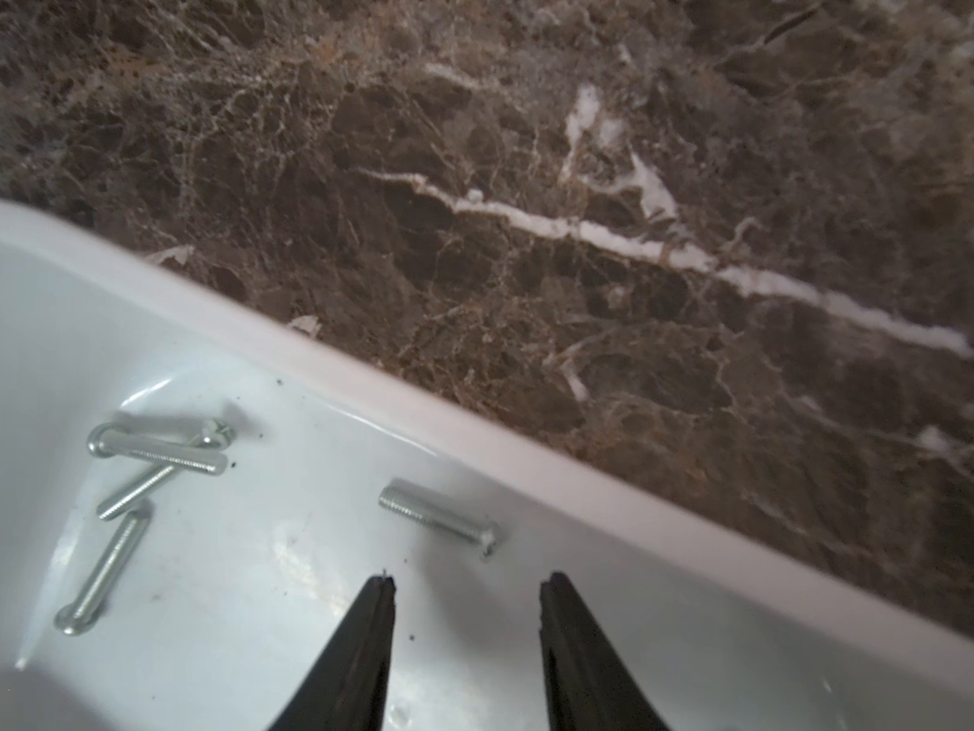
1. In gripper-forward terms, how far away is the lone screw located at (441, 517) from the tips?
0.8 in
